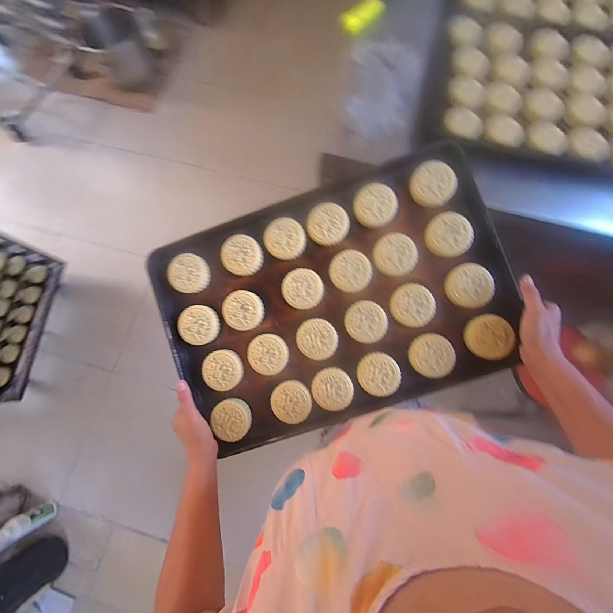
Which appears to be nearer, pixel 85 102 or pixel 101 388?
pixel 101 388

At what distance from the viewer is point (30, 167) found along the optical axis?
5.444ft

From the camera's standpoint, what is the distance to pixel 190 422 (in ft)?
1.493

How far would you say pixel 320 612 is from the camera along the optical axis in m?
0.190

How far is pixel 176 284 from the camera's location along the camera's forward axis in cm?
52.3

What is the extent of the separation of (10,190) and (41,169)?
0.202m

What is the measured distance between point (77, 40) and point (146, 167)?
0.807 meters

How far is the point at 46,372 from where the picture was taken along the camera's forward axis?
1.361 metres

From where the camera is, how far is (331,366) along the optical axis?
20.62 inches

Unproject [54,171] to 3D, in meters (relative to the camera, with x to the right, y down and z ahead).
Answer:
(-1.480, -0.792, 1.682)

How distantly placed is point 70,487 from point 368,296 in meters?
1.607

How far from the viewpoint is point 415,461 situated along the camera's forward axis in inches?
11.18

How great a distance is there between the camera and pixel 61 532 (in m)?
1.213

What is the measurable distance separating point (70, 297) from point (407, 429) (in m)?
1.678

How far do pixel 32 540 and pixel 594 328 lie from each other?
8.771 ft

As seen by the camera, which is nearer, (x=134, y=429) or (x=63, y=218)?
(x=134, y=429)

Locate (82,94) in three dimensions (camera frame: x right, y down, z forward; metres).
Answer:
(-1.352, -1.277, 1.727)

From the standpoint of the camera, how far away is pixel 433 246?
19.58 inches

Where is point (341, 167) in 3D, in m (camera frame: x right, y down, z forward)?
(0.076, -0.302, 0.621)

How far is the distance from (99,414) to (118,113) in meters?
1.760

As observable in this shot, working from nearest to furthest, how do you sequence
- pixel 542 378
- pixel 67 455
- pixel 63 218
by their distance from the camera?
pixel 542 378, pixel 67 455, pixel 63 218

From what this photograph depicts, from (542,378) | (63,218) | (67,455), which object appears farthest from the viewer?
(63,218)

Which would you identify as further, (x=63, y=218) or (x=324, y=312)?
(x=63, y=218)
